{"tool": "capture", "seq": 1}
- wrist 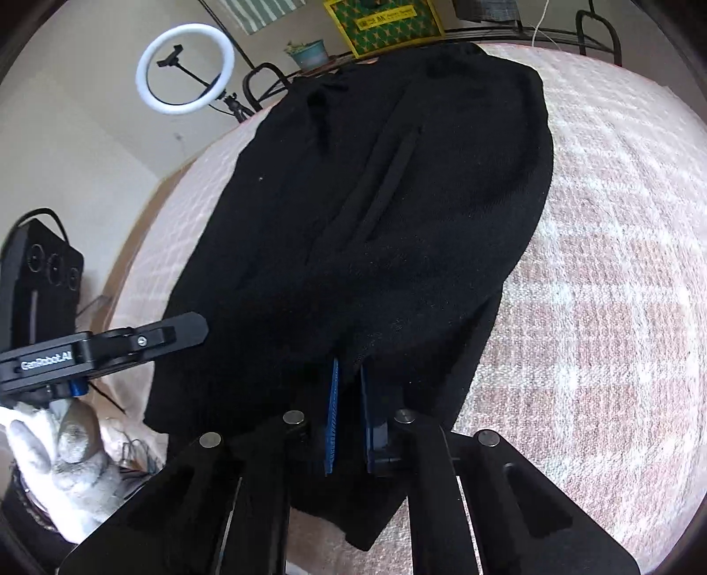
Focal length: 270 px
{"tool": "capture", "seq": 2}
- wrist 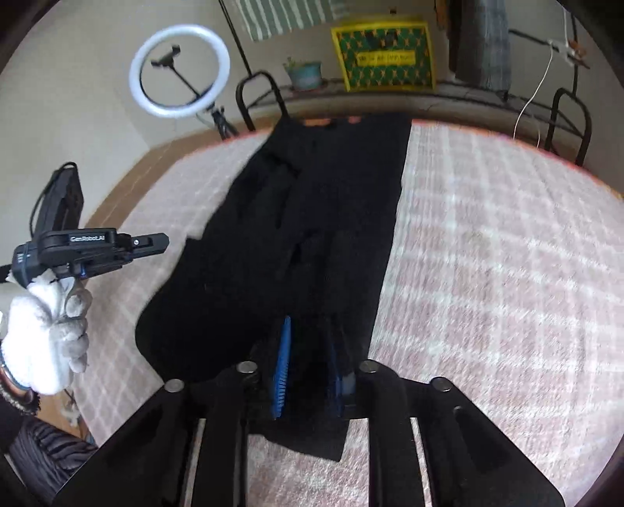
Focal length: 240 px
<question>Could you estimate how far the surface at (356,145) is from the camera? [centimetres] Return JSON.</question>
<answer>{"result_cm": 29.6}</answer>
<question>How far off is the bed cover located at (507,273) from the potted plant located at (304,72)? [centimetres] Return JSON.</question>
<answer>{"result_cm": 95.4}</answer>
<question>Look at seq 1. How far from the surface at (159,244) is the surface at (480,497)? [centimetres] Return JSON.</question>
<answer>{"result_cm": 52.2}</answer>
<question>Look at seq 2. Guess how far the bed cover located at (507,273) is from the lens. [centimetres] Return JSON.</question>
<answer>{"result_cm": 15.1}</answer>
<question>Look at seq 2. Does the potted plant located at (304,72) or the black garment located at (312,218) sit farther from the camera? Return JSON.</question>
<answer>{"result": "potted plant"}</answer>
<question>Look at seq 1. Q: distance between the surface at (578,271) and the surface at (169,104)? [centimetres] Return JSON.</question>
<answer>{"result_cm": 77.2}</answer>
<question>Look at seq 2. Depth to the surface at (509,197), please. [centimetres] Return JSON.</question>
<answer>{"result_cm": 19.1}</answer>
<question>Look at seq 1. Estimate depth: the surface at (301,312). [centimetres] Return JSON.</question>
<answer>{"result_cm": 13.9}</answer>
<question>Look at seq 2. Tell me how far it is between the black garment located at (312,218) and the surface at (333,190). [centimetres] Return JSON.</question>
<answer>{"result_cm": 4.3}</answer>
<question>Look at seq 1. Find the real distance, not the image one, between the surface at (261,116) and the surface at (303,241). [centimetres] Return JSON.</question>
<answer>{"result_cm": 44.1}</answer>
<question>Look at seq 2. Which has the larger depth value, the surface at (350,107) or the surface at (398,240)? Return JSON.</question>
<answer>{"result": "surface at (350,107)"}</answer>
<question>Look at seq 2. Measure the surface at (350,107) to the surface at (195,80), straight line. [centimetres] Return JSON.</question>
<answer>{"result_cm": 112.3}</answer>
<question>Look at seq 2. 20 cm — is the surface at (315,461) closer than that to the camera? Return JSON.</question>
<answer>{"result": true}</answer>
